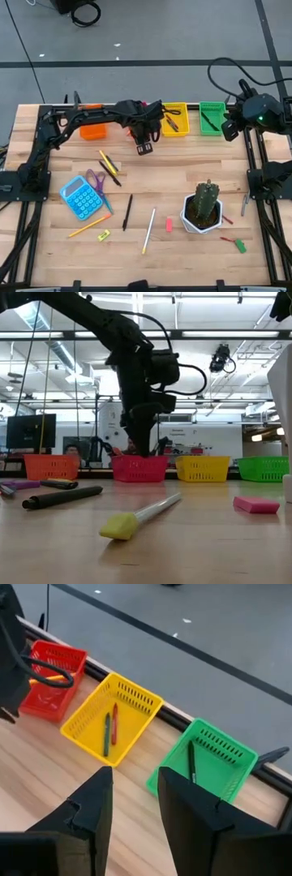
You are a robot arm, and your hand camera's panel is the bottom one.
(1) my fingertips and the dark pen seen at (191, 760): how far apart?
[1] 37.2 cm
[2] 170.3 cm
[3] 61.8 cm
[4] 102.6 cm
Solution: 1
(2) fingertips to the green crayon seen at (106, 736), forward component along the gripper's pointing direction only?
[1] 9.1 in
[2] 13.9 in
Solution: 2
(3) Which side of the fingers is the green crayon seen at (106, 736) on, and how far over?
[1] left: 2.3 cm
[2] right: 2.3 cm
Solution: 1
